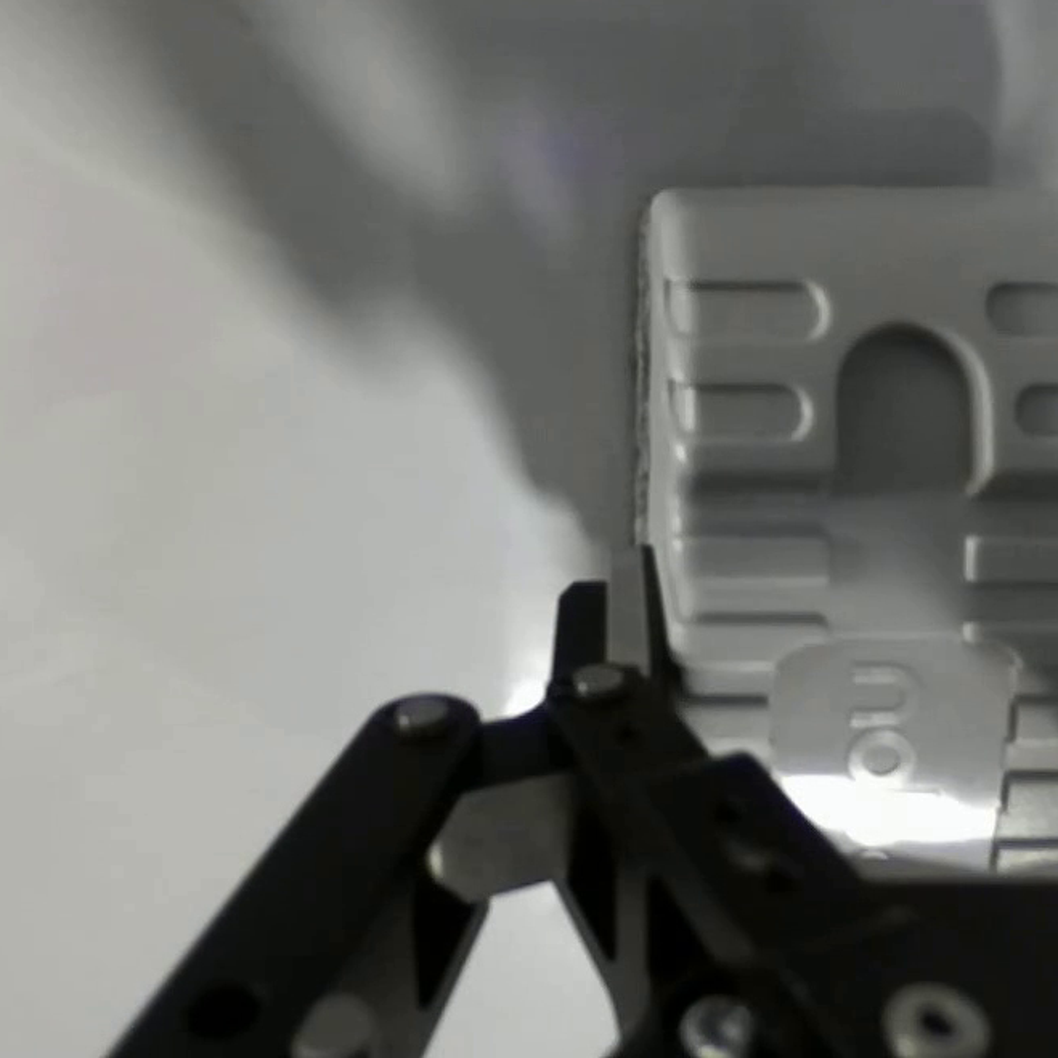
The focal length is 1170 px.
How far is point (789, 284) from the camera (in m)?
0.133
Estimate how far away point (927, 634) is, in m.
0.138
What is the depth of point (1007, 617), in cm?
13.9
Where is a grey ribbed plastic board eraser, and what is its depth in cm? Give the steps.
Pixel: (888, 362)
Opposite edges: (891, 190), (891, 824)
Size in pixels = 824 - 190 = 634 px
Physical size ≈ 7.7 cm
Distance = focal length * physical size / size in pixels = 1170 * 7.7 / 634 = 14.2 cm
